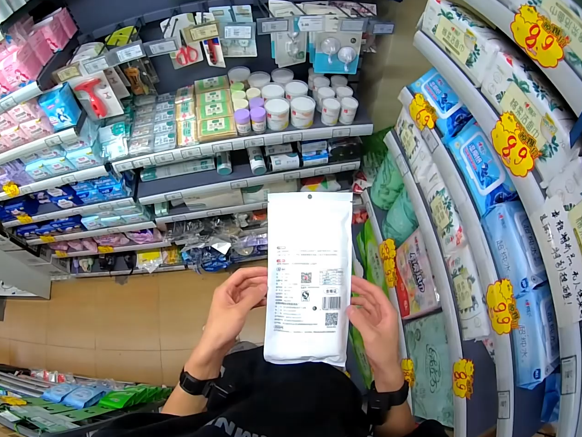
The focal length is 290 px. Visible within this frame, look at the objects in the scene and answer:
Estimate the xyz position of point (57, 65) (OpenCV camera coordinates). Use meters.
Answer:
(-0.626, -0.440, 0.505)

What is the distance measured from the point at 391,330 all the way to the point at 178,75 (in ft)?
3.221

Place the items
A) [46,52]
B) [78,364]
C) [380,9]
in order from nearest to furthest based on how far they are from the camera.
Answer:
1. [46,52]
2. [380,9]
3. [78,364]

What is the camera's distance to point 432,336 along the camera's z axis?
2.258 ft

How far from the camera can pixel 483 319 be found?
0.477 m

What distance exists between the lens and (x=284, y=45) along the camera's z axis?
2.380 feet

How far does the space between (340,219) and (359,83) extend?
96.8cm

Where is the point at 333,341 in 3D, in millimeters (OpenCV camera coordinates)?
(73, 193, 424)

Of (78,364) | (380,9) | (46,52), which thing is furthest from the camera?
(78,364)

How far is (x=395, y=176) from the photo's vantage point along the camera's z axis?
0.897 metres

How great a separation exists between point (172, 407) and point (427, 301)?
68.4 cm

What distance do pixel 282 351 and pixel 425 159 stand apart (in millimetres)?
560

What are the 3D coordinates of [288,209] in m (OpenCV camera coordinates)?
(-0.005, -0.015, 0.472)

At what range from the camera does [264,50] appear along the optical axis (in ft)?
2.567

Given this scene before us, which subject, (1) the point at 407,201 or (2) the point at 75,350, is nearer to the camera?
(1) the point at 407,201

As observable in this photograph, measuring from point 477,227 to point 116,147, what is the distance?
3.317 ft

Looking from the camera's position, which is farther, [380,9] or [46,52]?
[380,9]

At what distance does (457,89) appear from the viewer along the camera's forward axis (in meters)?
0.445

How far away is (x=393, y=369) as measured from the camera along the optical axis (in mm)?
380

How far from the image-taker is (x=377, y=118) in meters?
1.138

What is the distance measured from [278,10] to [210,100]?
38.7cm

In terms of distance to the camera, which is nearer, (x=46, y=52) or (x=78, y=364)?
(x=46, y=52)

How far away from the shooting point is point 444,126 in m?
0.555
